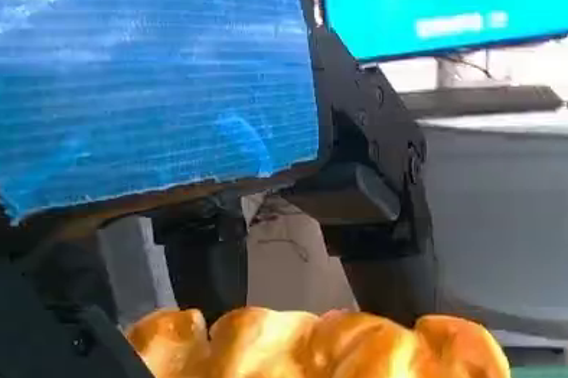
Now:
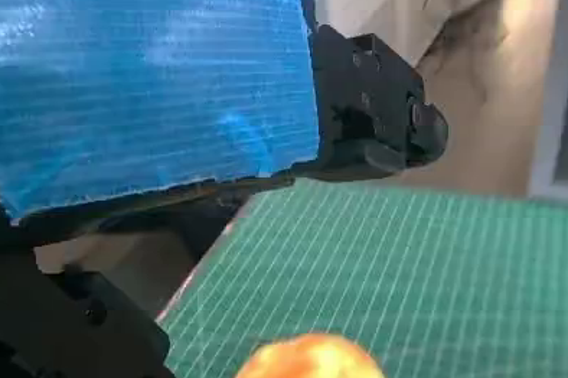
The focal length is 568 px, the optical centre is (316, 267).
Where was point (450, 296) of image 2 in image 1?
out of view
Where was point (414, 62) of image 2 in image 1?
hidden
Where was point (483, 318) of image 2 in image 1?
out of view
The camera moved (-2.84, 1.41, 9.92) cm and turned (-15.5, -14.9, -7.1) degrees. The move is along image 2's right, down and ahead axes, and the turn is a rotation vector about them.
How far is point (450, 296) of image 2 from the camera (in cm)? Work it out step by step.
Match in image 1: out of view, so can't triangulate
Depth ~ 35.5 cm
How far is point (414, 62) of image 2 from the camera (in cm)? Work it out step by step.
Match in image 1: hidden, so can't triangulate
Depth ~ 229.2 cm
